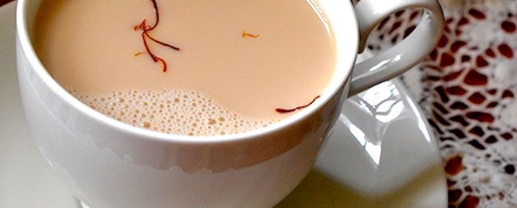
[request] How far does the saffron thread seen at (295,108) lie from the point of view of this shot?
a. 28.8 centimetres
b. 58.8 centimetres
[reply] a
